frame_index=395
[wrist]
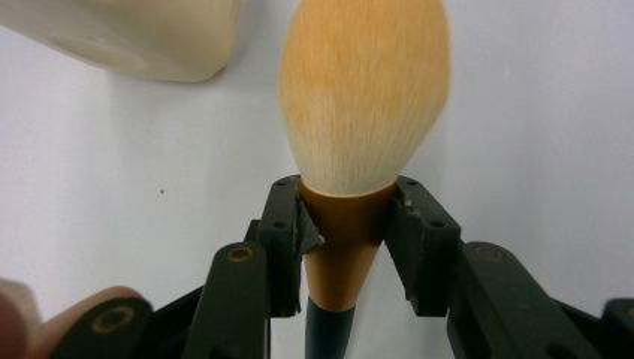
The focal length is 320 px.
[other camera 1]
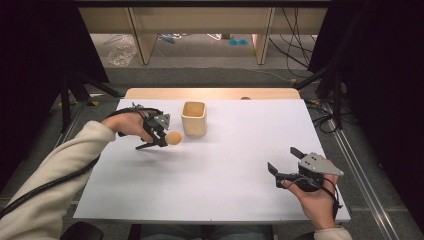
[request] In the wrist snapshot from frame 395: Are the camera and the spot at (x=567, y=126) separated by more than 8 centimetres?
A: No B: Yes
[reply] B: Yes
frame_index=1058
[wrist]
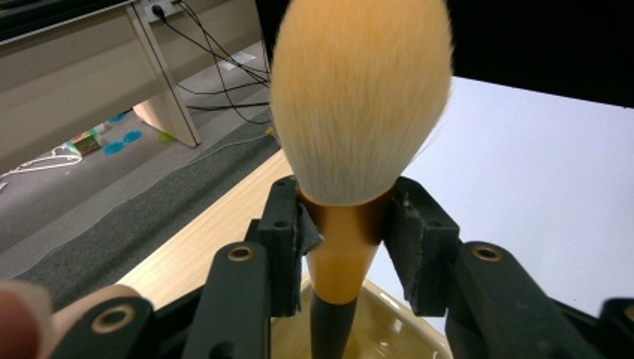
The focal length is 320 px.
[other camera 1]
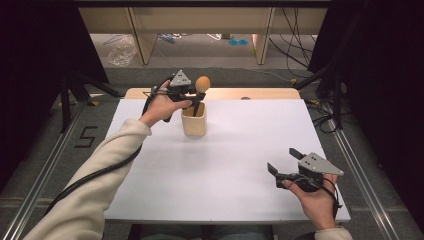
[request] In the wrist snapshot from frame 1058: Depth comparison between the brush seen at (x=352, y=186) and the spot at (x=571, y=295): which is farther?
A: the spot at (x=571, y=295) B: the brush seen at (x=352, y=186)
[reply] A: the spot at (x=571, y=295)
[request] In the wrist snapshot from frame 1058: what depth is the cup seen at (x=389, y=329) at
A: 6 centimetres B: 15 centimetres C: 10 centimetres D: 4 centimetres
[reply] B: 15 centimetres
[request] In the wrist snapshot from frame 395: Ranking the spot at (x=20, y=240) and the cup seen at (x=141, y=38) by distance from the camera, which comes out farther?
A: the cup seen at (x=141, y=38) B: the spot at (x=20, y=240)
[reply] B: the spot at (x=20, y=240)
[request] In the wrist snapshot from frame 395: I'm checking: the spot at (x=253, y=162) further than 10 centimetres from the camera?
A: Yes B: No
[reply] A: Yes
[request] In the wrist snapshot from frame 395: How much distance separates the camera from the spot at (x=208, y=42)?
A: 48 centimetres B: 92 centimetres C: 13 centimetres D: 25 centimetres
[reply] C: 13 centimetres
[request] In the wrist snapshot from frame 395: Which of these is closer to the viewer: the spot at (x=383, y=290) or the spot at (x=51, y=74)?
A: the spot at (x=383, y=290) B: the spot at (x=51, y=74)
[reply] A: the spot at (x=383, y=290)
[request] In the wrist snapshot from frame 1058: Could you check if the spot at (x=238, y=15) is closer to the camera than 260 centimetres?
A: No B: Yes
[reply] B: Yes
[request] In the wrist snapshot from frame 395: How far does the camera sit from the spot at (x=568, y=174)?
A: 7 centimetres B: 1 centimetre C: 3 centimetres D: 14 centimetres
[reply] D: 14 centimetres
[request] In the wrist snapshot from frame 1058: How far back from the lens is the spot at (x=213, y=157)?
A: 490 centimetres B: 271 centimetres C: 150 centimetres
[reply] C: 150 centimetres
